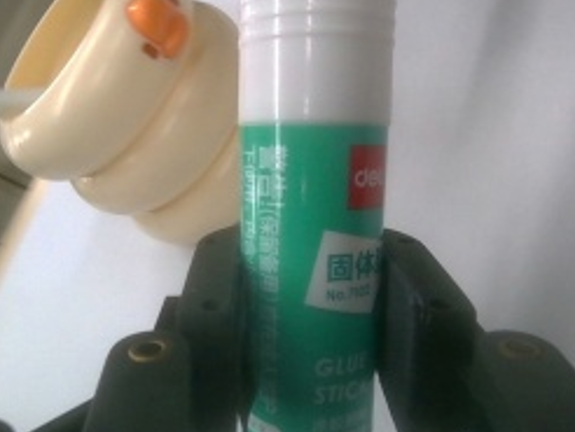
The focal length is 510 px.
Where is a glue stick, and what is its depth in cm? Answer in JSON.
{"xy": [316, 12], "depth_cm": 7.9}
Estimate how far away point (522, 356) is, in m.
0.07
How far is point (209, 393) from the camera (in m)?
0.07
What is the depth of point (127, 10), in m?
0.17
